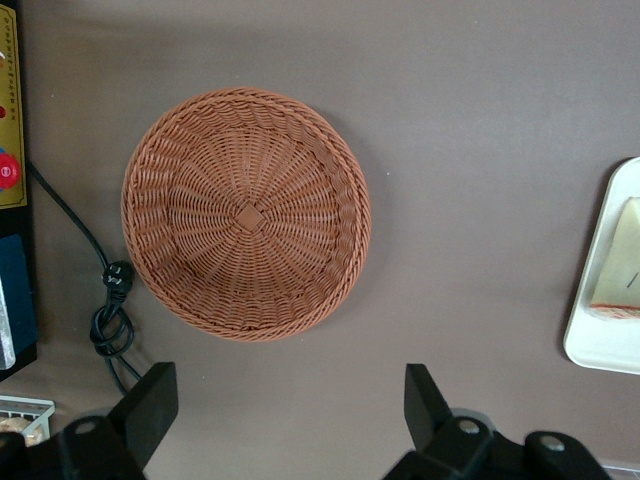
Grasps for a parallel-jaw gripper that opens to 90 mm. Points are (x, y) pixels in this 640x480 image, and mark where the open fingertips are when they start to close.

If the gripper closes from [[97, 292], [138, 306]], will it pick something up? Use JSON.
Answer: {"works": true}

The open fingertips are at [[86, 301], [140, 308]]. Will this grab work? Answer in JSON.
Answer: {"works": true}

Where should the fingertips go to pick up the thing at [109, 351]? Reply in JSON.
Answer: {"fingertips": [[92, 304], [134, 309]]}

